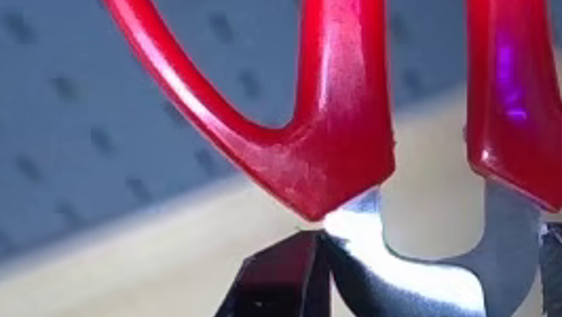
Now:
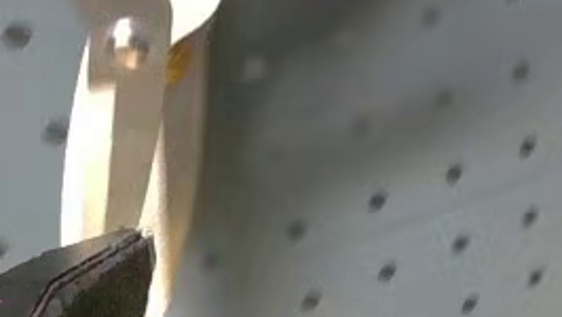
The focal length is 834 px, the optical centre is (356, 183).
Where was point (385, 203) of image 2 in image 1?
out of view
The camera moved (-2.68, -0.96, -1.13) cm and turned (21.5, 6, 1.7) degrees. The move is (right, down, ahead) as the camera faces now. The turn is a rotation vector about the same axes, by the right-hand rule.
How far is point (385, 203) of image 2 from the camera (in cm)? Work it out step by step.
Same point in image 1: out of view, so can't triangulate
Estimated depth ≈ 23.1 cm
